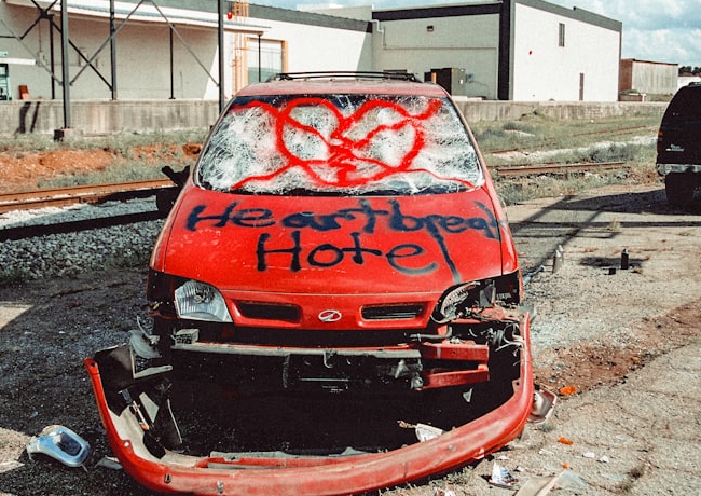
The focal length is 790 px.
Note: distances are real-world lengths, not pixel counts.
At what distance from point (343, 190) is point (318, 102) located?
914 millimetres

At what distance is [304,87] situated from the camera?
5.31 meters

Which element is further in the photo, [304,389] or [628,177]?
[628,177]

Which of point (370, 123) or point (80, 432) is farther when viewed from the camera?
point (370, 123)

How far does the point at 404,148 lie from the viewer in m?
4.91

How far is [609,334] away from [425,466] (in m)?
3.04

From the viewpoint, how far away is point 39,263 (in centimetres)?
825

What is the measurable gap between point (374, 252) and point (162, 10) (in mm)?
33014

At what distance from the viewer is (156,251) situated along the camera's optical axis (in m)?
3.96

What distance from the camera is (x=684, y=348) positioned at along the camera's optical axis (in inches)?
227

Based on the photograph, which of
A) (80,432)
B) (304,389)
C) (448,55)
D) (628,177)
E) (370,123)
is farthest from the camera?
(448,55)

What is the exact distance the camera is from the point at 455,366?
3644 millimetres

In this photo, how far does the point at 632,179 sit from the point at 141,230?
35.8 ft

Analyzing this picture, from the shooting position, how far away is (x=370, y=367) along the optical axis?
11.4 ft

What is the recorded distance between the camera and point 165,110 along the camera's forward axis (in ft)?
77.8

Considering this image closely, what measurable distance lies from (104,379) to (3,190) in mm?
13128

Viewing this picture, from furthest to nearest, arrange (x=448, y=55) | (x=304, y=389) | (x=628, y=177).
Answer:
(x=448, y=55)
(x=628, y=177)
(x=304, y=389)

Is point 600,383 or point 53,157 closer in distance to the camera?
point 600,383

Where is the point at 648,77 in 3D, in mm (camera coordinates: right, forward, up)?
(28259, 76285, 16323)

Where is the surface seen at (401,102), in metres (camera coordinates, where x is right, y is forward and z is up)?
(0.34, 5.22, 0.97)

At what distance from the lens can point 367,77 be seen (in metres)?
6.29

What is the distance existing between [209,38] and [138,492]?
3571cm

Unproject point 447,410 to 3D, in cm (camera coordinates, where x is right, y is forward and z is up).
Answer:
(47, 397, -80)
